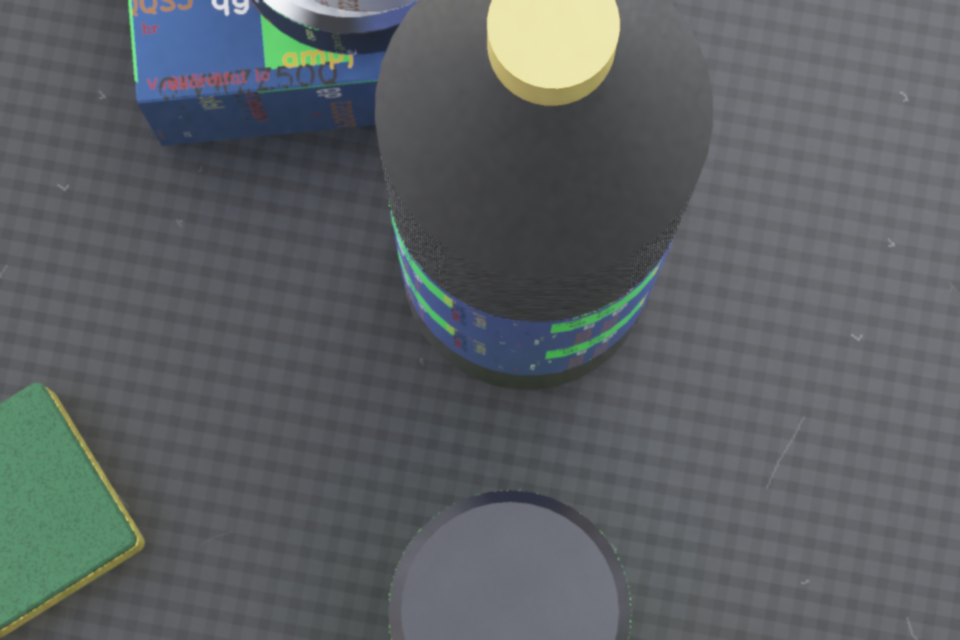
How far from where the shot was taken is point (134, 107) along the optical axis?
85.0 cm

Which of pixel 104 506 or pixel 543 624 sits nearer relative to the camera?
pixel 543 624

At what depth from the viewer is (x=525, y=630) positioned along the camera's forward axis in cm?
71.2

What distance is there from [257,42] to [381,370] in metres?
0.13

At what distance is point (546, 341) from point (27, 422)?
19.9 cm

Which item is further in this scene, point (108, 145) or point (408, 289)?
point (108, 145)

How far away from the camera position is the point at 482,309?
26.69 inches

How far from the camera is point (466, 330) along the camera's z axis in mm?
731

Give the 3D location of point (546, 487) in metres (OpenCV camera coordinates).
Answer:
(0.023, 0.059, 0.829)

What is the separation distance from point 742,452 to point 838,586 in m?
0.06

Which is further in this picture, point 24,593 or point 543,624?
point 24,593

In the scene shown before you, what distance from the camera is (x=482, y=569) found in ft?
2.35

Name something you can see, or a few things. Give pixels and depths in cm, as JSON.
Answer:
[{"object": "bottle", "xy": [538, 174], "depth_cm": 57.3}]

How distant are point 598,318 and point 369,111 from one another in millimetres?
165

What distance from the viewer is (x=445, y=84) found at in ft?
1.89

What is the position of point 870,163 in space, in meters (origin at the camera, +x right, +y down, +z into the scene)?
(0.140, -0.056, 0.847)

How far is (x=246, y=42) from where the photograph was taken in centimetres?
78.9

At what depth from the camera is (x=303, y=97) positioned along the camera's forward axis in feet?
2.62
